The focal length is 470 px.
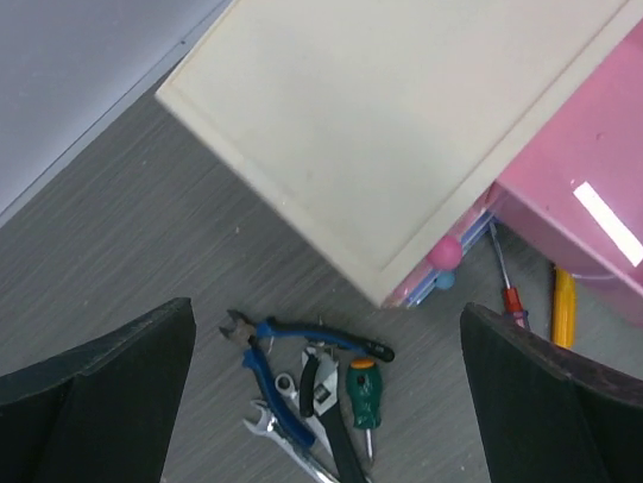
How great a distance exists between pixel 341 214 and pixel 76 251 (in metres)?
0.440

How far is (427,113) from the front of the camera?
8.60 inches

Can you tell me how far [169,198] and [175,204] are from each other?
1.0cm

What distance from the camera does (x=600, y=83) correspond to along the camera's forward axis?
0.887 ft

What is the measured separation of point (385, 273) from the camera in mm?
212

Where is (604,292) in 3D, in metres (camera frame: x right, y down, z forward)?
(0.147, 0.026, 0.235)

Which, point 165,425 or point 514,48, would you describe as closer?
point 165,425

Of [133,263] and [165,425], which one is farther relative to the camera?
[133,263]

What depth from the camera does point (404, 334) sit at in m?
0.439

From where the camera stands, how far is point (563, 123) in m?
0.273

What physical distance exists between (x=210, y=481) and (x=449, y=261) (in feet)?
1.219

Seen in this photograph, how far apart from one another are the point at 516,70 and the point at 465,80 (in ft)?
0.074

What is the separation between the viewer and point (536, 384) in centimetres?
9.2

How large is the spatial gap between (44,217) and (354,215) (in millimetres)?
492

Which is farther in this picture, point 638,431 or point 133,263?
point 133,263

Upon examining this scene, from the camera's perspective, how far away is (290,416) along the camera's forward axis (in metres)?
0.447

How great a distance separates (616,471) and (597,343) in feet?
1.273

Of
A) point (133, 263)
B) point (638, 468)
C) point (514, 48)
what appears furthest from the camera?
point (133, 263)

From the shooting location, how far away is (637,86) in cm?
26.5

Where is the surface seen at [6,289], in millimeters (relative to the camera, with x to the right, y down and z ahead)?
(-381, 58, 566)

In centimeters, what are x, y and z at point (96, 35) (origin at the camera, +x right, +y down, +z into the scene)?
(-23.7, -21.8, 50.1)

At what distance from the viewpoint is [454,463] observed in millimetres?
410

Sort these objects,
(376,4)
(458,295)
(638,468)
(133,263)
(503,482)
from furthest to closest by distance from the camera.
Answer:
(133,263) → (458,295) → (376,4) → (503,482) → (638,468)
